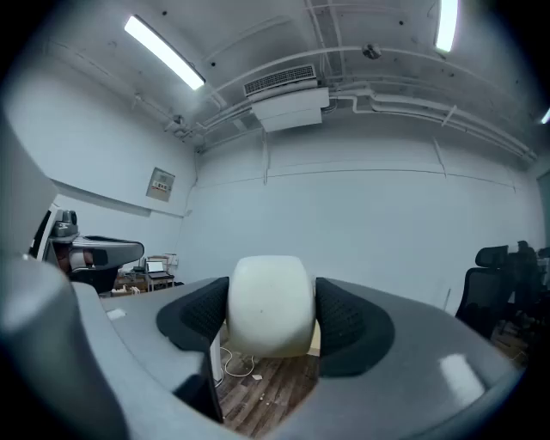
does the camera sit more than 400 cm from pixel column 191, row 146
No.

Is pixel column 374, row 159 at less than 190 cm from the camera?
Yes.

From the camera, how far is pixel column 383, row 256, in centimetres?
Pixel column 383, row 256 sits about 107.9 cm away.

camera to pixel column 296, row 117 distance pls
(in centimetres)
Roughly 139.2 cm from the viewpoint.

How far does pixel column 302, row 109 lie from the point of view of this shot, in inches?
49.8 in, roughly.

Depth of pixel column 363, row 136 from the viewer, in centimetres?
That's 135.3 cm.

